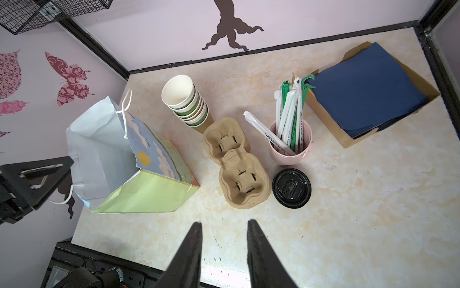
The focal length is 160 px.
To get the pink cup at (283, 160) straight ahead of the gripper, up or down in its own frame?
down
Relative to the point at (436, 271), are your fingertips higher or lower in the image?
higher
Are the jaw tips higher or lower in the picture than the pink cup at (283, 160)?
lower
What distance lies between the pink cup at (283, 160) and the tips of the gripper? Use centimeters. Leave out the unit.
32.8
